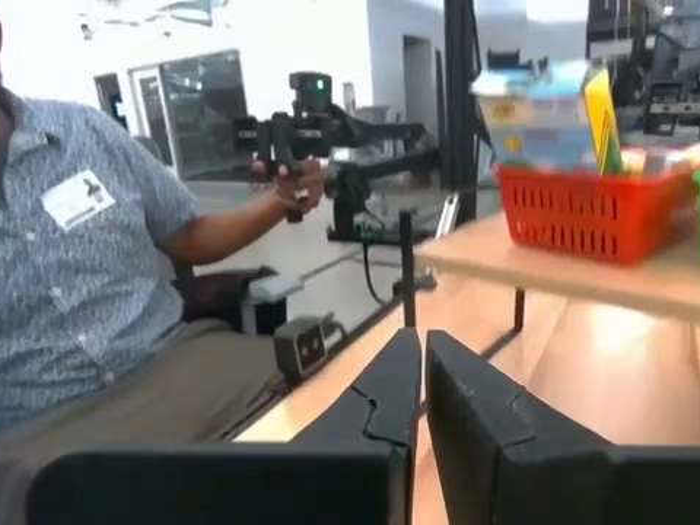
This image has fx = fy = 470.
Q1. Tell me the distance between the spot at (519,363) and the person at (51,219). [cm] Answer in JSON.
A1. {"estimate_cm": 69.4}

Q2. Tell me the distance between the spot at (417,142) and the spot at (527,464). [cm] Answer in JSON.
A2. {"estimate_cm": 100.0}

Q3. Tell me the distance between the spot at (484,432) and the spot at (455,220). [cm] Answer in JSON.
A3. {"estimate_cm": 73.1}

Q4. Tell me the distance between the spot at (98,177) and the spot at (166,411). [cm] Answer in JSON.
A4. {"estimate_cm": 39.2}

